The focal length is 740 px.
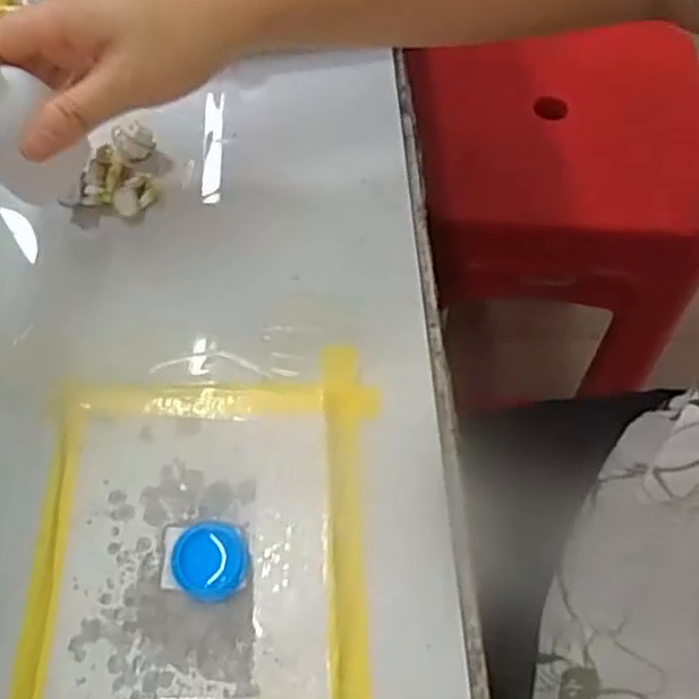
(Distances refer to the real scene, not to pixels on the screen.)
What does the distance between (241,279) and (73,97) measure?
0.116 meters

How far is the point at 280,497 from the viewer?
1.015ft

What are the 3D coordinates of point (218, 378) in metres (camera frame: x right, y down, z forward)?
(-0.063, 0.013, 0.334)

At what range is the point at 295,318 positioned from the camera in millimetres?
350

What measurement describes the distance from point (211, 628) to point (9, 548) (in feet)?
0.307

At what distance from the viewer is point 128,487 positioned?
1.008ft

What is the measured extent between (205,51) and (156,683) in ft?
0.846

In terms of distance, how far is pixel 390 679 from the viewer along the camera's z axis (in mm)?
283

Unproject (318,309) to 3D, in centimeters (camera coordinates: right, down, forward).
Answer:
(-1.8, -2.0, 35.4)

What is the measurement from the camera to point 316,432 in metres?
0.323

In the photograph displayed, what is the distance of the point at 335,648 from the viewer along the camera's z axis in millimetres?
285

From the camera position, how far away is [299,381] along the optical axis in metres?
0.335

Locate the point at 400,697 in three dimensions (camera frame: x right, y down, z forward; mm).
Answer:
(15, 125, 280)

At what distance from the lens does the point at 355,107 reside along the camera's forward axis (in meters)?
0.419

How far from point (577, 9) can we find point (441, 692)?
0.993ft

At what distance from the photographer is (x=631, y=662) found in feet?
1.056
